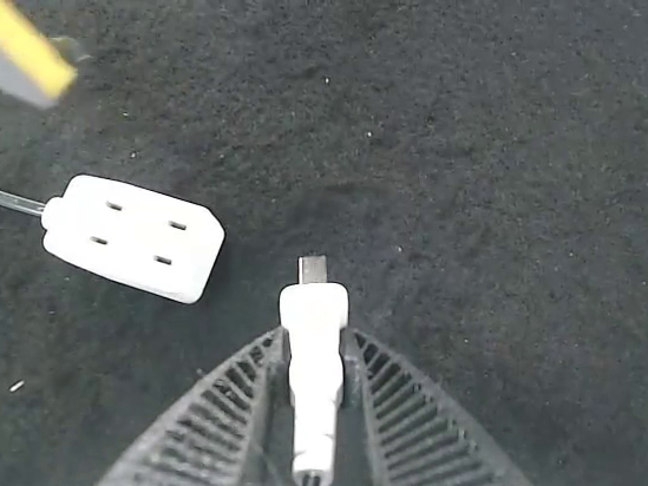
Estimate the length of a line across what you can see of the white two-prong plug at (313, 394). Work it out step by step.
Actual size ≈ 4.4 cm
Edges: (313, 283), (313, 475)
Size in the image = 475 - 283 = 192 px
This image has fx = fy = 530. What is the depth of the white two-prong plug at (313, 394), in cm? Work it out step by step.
Distance = focal length · actual size / size in the image = 530 · 4.4 / 192 = 12.1 cm
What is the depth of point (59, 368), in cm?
17.9
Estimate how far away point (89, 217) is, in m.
0.172
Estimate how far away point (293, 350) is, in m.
0.123
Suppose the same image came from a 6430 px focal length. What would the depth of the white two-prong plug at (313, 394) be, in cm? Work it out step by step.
Distance = focal length · actual size / size in the image = 6430 · 4.4 / 192 = 147.4 cm
